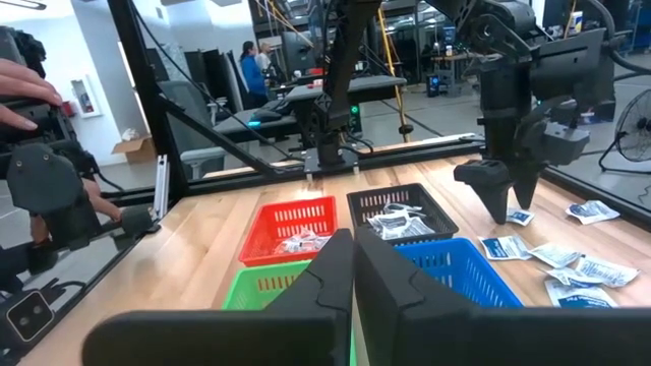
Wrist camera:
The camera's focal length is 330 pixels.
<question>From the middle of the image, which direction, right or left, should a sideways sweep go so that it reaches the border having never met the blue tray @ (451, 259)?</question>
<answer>left</answer>
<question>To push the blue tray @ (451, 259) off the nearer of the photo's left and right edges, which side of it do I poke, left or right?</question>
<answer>left</answer>
